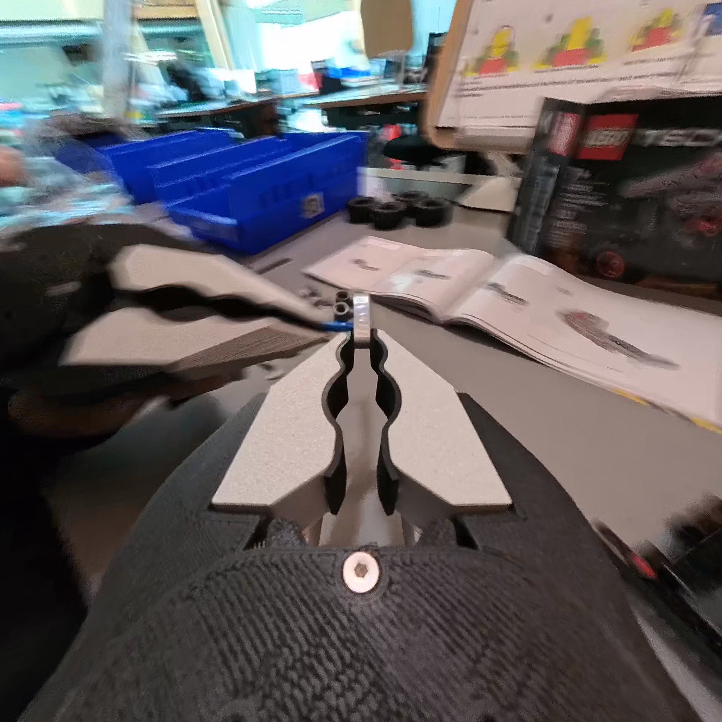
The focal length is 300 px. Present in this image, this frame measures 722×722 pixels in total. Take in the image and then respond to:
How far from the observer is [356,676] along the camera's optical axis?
0.130 ft

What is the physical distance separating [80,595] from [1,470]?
4.55 inches

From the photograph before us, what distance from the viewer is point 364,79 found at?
472.7 cm

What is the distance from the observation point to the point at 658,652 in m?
0.121

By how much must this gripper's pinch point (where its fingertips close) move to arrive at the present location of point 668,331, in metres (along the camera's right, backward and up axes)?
(0.248, -0.092, 0.010)

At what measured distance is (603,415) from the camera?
0.198 metres

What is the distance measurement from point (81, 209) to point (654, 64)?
1.002 meters

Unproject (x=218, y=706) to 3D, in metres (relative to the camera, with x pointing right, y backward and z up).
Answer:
(-0.018, -0.037, -0.043)

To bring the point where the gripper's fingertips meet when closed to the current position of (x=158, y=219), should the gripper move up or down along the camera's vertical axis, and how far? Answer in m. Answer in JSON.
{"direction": "up", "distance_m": 0.278}

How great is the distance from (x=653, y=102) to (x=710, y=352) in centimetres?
18.8

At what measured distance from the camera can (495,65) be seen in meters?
0.375

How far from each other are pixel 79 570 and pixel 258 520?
0.632 ft

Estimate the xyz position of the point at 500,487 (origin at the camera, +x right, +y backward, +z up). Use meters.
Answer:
(0.031, -0.067, -0.028)

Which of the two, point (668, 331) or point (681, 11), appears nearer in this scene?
point (668, 331)

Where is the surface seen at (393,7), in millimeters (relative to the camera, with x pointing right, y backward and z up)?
(157, -1442, 1682)

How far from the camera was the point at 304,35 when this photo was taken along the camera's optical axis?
490.6 centimetres

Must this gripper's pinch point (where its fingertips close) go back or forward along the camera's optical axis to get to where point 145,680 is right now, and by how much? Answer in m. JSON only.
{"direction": "back", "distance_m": 0.113}

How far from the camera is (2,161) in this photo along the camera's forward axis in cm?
69.3

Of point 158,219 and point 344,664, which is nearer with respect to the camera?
point 344,664

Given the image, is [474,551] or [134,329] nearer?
[474,551]

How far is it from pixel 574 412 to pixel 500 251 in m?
0.243

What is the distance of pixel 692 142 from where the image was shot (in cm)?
22.0

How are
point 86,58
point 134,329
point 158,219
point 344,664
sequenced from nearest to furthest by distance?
point 344,664 < point 134,329 < point 158,219 < point 86,58

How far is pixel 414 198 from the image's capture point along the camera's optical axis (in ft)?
1.555

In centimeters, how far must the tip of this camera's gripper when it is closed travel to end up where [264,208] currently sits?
35.8

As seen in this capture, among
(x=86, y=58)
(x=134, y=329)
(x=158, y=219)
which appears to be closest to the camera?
(x=134, y=329)

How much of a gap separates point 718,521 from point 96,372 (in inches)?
10.56
